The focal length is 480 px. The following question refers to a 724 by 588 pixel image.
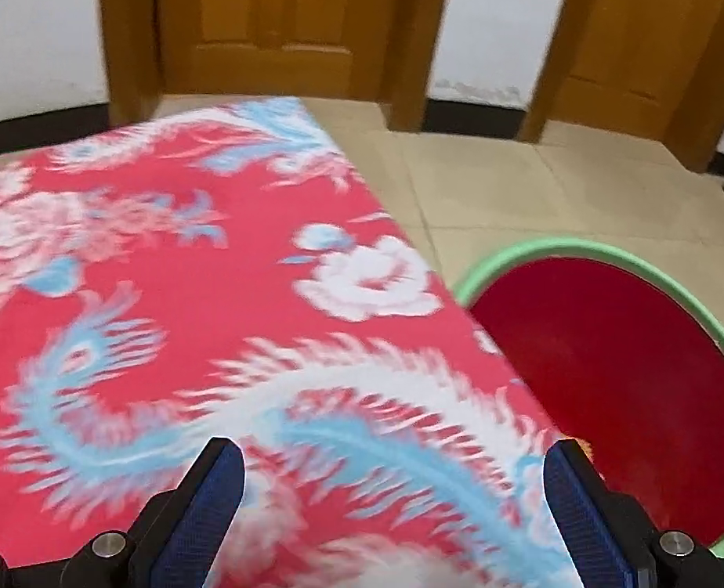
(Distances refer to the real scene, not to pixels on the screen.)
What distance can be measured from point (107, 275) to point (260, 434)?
129 mm

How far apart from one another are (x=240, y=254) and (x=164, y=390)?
0.297 ft

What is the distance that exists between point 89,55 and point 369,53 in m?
0.91

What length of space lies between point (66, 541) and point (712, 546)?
1.012 ft

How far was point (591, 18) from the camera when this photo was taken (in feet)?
4.60

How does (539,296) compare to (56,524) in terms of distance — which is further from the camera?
(539,296)

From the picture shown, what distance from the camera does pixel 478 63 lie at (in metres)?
1.34

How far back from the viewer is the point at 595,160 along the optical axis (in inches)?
61.56

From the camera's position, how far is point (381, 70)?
1541mm

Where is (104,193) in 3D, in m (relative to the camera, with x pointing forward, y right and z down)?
(0.288, -0.174, -0.068)

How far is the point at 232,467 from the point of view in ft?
0.36

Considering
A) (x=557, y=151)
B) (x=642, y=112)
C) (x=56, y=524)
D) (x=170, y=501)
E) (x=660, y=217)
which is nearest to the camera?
(x=170, y=501)

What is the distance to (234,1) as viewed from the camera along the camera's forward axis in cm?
133.0

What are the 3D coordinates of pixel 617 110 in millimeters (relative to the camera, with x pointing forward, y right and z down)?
(1706, 1045, -783)

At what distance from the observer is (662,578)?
0.06 m

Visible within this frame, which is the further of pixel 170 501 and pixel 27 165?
pixel 27 165

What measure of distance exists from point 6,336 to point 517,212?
4.121ft

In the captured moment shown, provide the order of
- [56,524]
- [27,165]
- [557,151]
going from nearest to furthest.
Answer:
[56,524], [27,165], [557,151]

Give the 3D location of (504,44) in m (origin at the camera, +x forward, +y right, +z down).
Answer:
(1.294, 0.419, -0.771)

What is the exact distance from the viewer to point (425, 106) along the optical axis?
1.44m

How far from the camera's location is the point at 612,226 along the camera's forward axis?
1296mm

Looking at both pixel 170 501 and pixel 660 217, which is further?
pixel 660 217

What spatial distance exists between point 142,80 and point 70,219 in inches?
54.43
